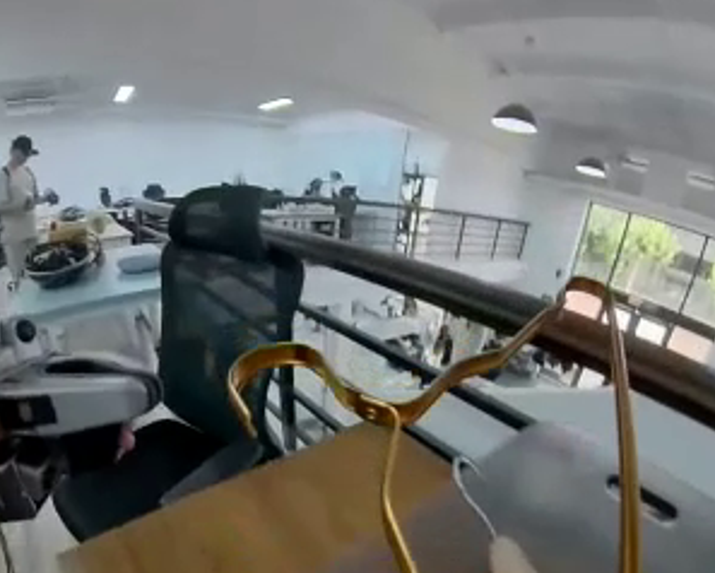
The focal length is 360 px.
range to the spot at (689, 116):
382cm
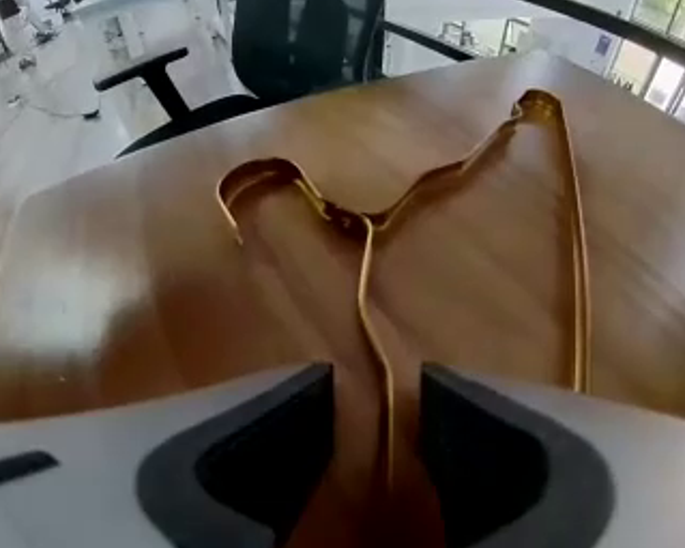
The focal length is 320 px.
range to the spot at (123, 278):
15cm
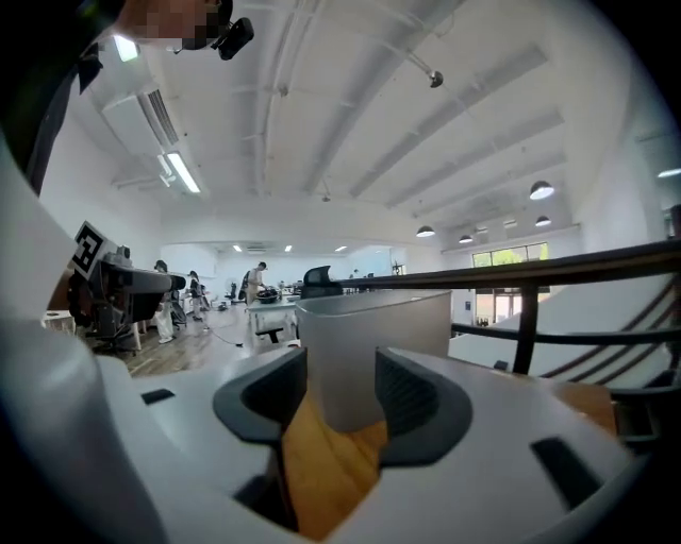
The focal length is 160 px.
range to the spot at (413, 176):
371cm
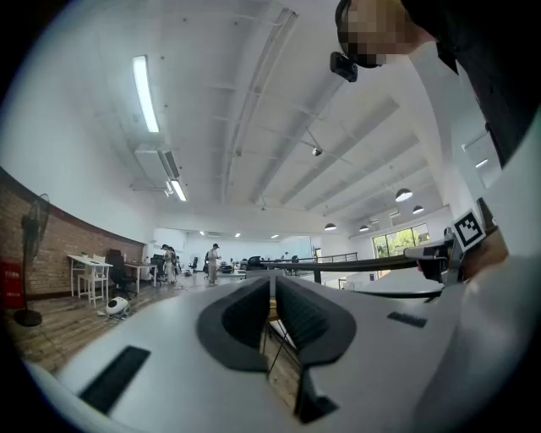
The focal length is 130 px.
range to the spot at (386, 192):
439cm
